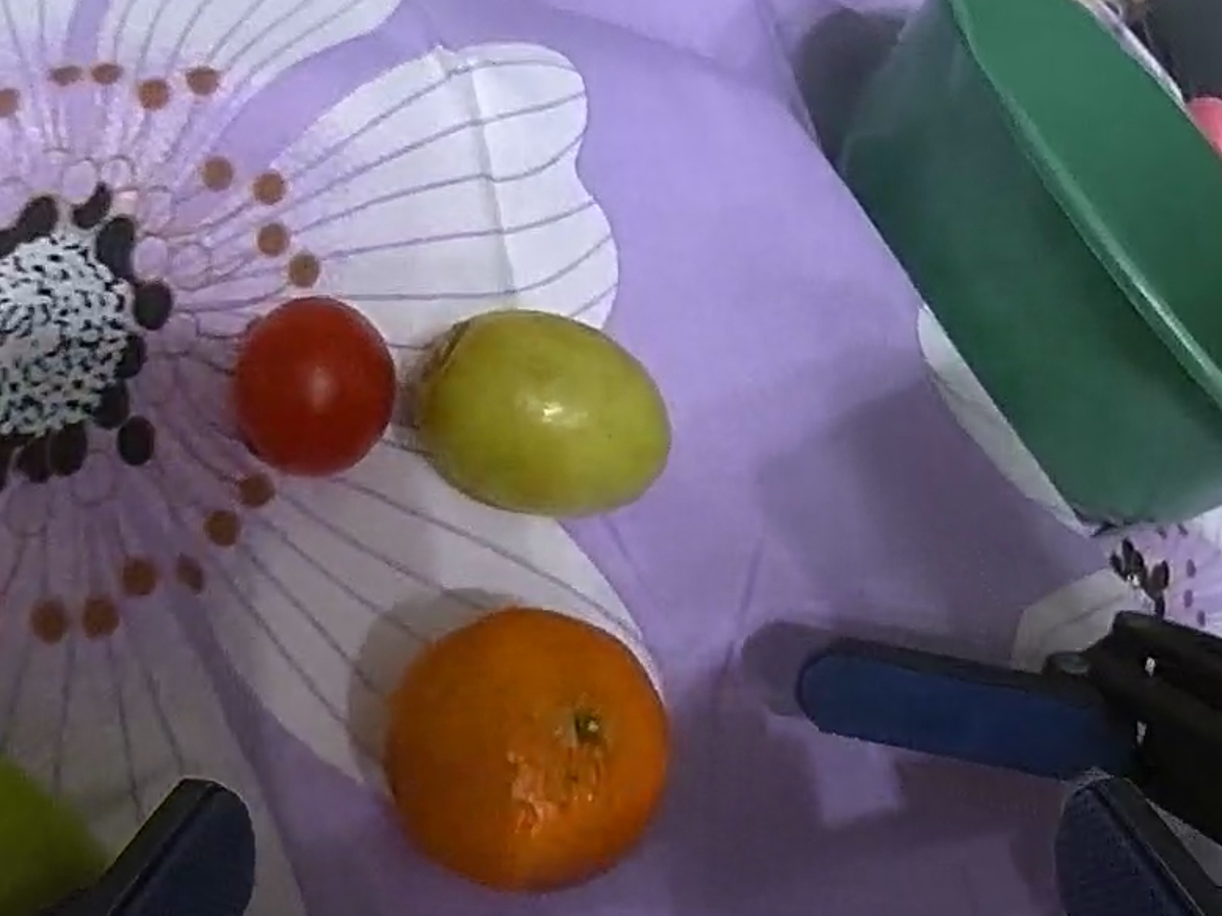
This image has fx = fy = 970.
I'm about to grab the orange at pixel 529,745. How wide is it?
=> 42 mm
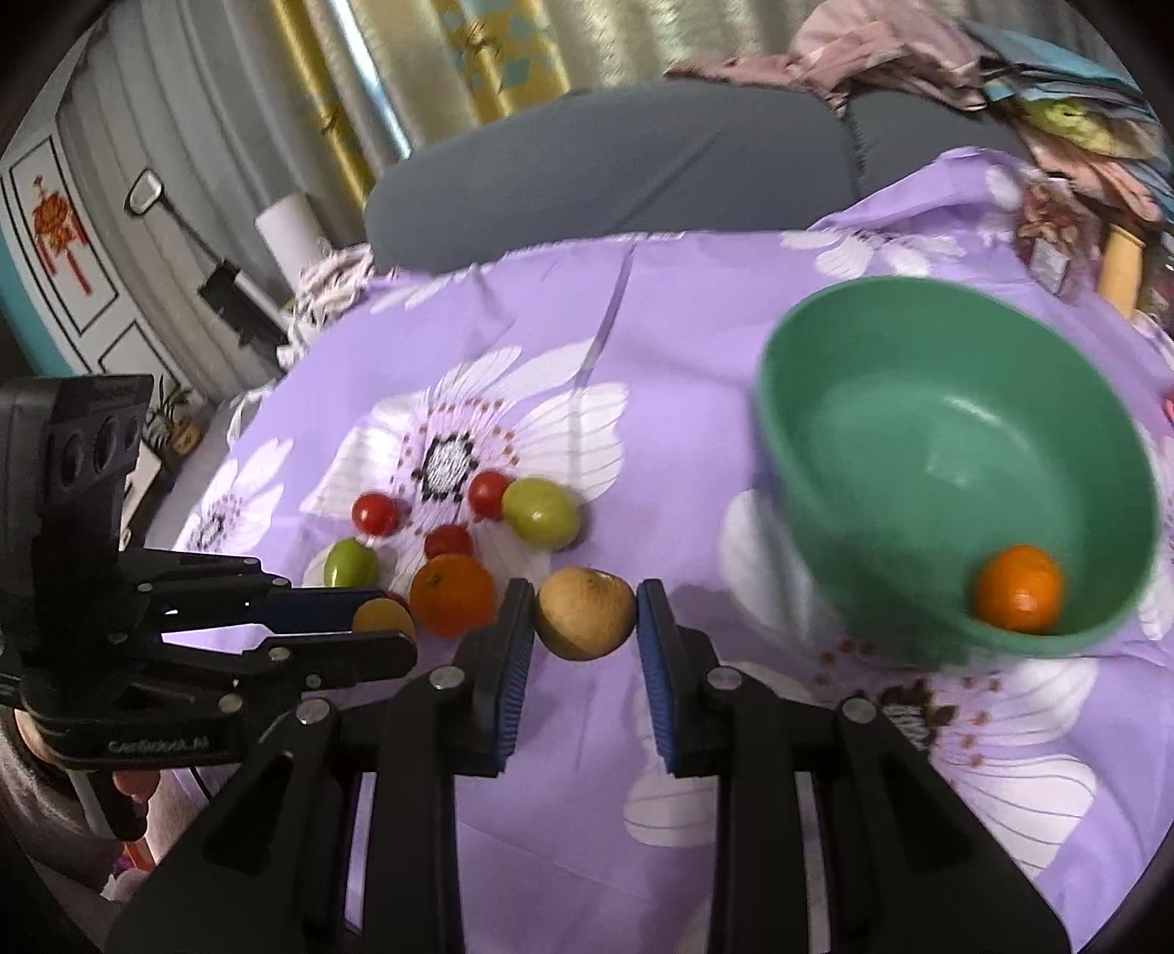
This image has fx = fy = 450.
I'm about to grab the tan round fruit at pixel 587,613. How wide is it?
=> 24 mm
